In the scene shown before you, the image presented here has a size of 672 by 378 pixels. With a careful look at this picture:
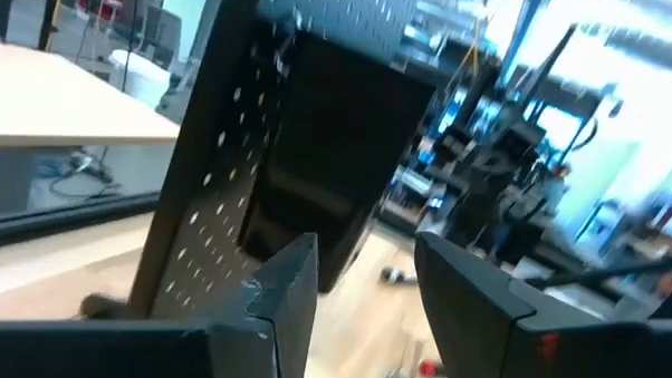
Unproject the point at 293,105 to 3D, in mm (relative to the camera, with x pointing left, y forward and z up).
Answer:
(23, 193, 45)

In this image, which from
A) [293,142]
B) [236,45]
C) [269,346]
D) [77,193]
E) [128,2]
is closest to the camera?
[269,346]

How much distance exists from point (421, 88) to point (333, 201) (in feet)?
0.239

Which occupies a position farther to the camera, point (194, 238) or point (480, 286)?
point (194, 238)

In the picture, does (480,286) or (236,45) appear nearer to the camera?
(480,286)

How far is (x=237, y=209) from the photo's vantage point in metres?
0.253

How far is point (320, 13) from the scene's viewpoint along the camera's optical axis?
23.0cm

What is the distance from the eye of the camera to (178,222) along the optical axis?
201 millimetres

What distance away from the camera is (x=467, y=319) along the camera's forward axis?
7.3 cm

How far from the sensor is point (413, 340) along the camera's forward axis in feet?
1.324

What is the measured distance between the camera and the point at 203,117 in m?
0.185

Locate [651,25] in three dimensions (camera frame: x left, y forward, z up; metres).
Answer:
(-2.590, 2.964, 1.348)

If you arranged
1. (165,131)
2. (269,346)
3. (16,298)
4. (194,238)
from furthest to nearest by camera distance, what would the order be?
(165,131) → (16,298) → (194,238) → (269,346)

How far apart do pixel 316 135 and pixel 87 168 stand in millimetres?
1822

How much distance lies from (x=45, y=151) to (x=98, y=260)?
73.2cm

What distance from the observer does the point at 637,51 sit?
300.0 centimetres

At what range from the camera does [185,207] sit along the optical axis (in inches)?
7.86

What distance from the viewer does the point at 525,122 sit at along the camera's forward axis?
545 mm

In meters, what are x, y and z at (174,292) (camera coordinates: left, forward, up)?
(0.105, 0.234, -0.068)

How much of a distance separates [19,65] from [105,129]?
509 millimetres

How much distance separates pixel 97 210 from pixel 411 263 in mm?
438

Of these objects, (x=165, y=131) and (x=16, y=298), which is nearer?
(x=16, y=298)

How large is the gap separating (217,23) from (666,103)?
3992mm
